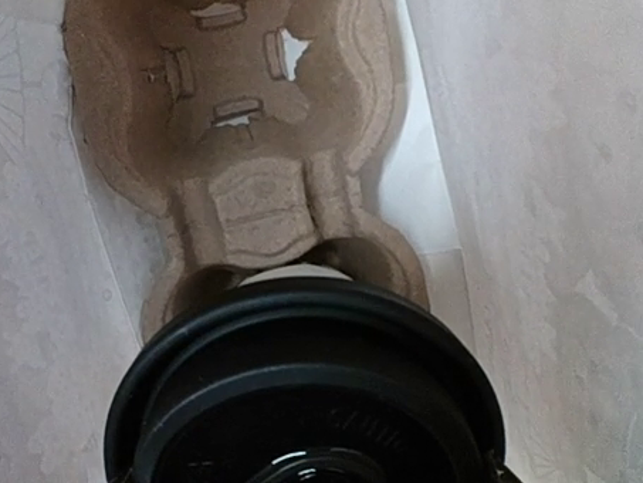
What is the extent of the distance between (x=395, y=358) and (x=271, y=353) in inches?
0.80

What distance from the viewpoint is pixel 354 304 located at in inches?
3.23

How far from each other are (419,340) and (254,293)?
0.030 meters

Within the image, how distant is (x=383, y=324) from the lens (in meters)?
0.083

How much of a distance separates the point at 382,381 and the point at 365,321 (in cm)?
1.3

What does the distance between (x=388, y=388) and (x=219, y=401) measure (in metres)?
0.026

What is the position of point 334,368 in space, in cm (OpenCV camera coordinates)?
(0.2, 1.9, 7.2)

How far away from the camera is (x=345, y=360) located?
0.073 m

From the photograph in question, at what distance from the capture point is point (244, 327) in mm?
83

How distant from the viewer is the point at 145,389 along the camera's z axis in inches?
3.31

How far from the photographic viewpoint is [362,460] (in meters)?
0.075

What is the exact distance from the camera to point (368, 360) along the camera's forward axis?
0.246 ft

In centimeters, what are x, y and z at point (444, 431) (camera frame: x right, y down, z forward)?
(2.0, 3.1, 7.4)

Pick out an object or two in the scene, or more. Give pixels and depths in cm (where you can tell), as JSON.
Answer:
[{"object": "cup", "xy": [304, 391], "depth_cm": 7.2}, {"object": "carrier", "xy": [233, 95]}, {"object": "bag", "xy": [572, 193]}]

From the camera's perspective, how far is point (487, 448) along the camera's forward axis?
0.087m
